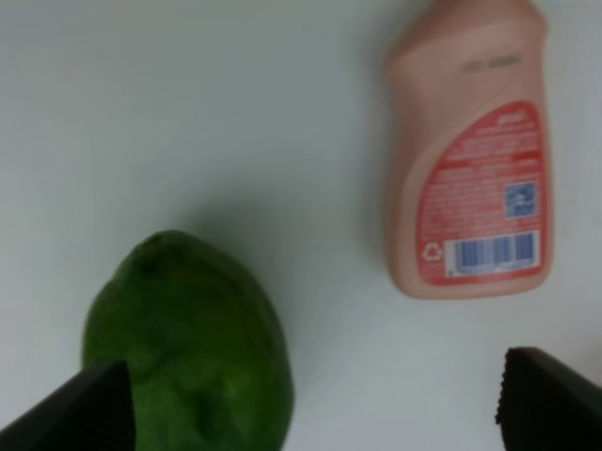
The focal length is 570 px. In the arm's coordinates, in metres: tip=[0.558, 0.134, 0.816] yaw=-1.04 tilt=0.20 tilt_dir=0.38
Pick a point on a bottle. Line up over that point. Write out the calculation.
Bottle: pixel (471, 227)
Spot straight below the gripper: (306, 261)
Gap right in the picture ≈ 0.050 m
Gap up in the picture ≈ 0.018 m
Picture right, in the arm's axes = (cos(yaw), sin(yaw)) = (cos(-1.04), sin(-1.04)) = (0.506, -0.862)
Picture up, in the arm's axes = (-sin(yaw), cos(yaw)) = (0.862, 0.506)
Move = gap right × picture right + gap up × picture up = 0.050 × (0.506, -0.862) + 0.018 × (0.862, 0.506) = (0.041, -0.034) m
New position = tip + move = (0.558, 0.134) + (0.041, -0.034) = (0.599, 0.100) m
Length of the move = √(0.041² + (-0.034)²) = 0.053 m
Lined up to begin with (within 0.02 m)? 0.053 ≥ 0.02, so no
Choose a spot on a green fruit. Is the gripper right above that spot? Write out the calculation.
Green fruit: pixel (182, 314)
Spot straight below the gripper: (306, 261)
Gap right in the picture ≈ -0.036 m
Gap up in the picture ≈ 0.000 m
Picture right, in the arm's axes = (cos(yaw), sin(yaw)) = (cos(-1.04), sin(-1.04)) = (0.506, -0.862)
Picture up, in the arm's axes = (-sin(yaw), cos(yaw)) = (0.862, 0.506)
Move = gap right × picture right + gap up × picture up = -0.036 × (0.506, -0.862) + 0.000 × (0.862, 0.506) = (-0.018, 0.031) m
New position = tip + move = (0.558, 0.134) + (-0.018, 0.031) = (0.540, 0.165) m
Length of the move = √((-0.018)² + 0.031²) = 0.036 m
Lined up (within 0.02 m)? 0.036 ≥ 0.02, so no
